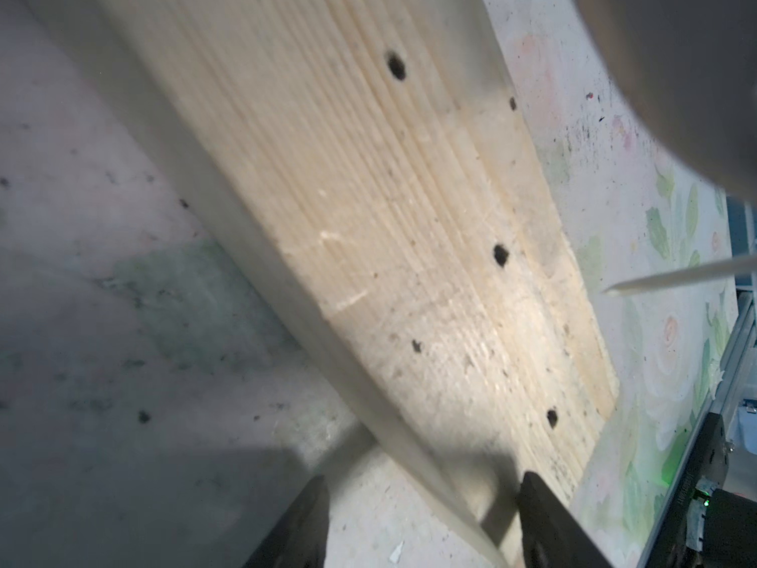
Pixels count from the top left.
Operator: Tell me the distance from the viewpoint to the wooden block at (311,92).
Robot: Approx. 6.3 centimetres
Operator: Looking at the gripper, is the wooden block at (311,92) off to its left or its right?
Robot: Left
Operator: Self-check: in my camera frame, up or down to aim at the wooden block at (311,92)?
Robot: Up
